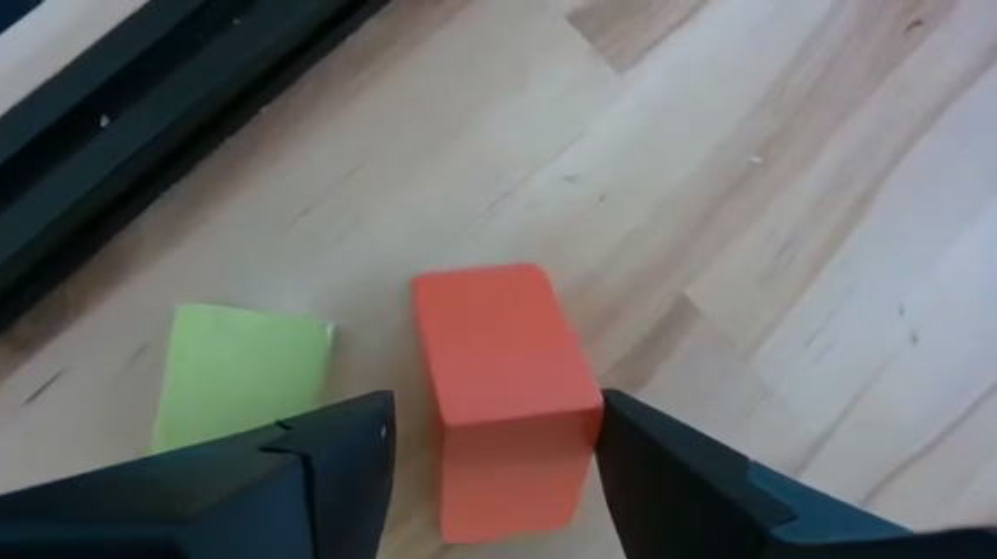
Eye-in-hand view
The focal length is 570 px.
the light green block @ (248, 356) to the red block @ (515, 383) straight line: 5 centimeters.
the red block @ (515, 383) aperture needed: 3 centimeters.
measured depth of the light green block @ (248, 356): 10 centimeters.
